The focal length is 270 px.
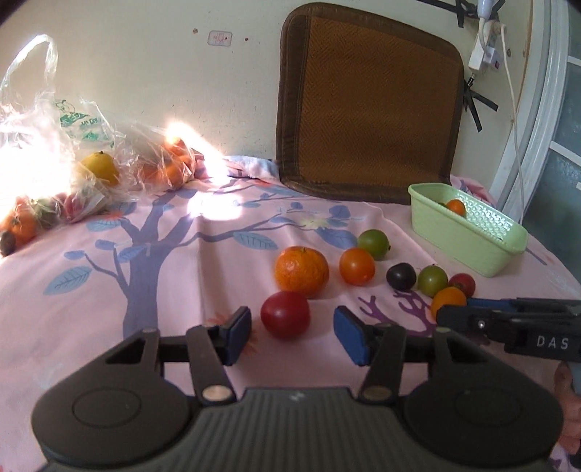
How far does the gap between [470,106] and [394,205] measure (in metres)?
0.359

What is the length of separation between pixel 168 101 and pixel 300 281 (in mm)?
342

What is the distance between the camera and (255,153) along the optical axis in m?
0.420

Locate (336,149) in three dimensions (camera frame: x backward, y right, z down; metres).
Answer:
(-0.434, 0.067, -0.169)

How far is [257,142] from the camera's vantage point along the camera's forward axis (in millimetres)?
410

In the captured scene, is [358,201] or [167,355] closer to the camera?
[167,355]

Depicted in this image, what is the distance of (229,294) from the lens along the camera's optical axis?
18.2 centimetres

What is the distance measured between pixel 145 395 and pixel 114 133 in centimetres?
29.5

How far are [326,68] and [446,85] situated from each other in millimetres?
256

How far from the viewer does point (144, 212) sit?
0.255m

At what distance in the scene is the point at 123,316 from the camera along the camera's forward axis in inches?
5.72

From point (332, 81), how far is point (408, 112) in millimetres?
158

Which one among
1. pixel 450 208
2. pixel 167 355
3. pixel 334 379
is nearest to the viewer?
pixel 167 355

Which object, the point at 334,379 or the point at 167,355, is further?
the point at 334,379

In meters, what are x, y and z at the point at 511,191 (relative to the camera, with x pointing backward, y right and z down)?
(-0.592, 0.625, -0.171)

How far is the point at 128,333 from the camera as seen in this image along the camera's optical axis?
5.37 inches

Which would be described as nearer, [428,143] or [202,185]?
[202,185]

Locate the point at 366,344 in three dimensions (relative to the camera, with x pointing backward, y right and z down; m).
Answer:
(-0.099, 0.027, 0.037)

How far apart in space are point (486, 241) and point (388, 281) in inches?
5.34

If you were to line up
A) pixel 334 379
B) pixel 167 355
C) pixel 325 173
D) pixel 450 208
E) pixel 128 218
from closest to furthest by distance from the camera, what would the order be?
pixel 167 355
pixel 334 379
pixel 128 218
pixel 450 208
pixel 325 173

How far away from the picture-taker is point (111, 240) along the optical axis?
0.667 feet

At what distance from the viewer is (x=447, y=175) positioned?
525mm

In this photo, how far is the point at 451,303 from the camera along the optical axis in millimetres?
182
